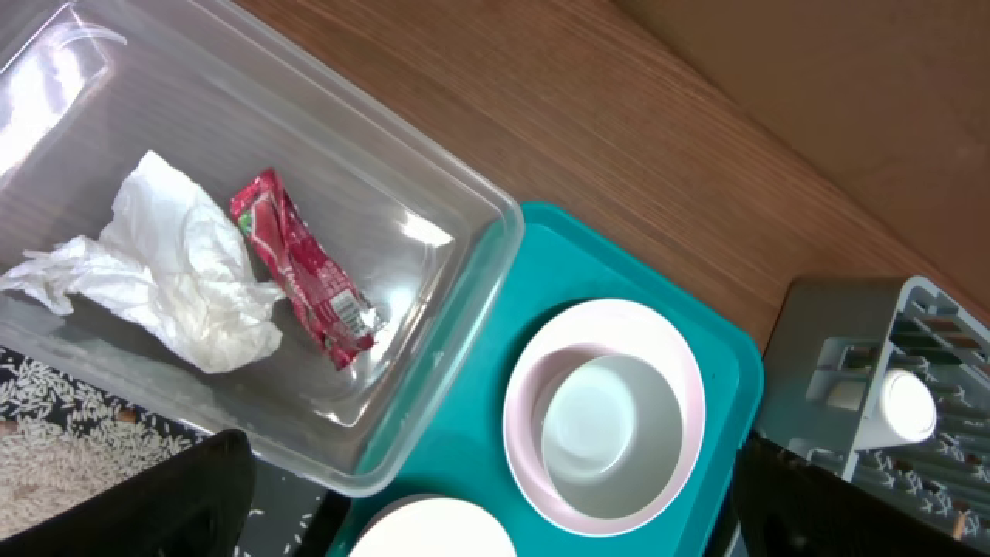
Q1. What is the fingertip distance to the pink-white plate at [607, 327]? Report lengths in centimetres. Format: JSON
A1. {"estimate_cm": 33.3}

Q2. In the direction the gripper is pointing, how far off is the white napkin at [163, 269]? Report lengths in centimetres. Format: JSON
A2. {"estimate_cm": 18.7}

Q3. does the gripper need to shift left to line up with the white napkin
Format: JSON
A3. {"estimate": true}

Q4. How much further along its pointing direction must the tool tip go to reach the level of the small white cup at [613, 432]? Report lengths in centimetres. Format: JSON
A4. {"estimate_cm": 25.1}

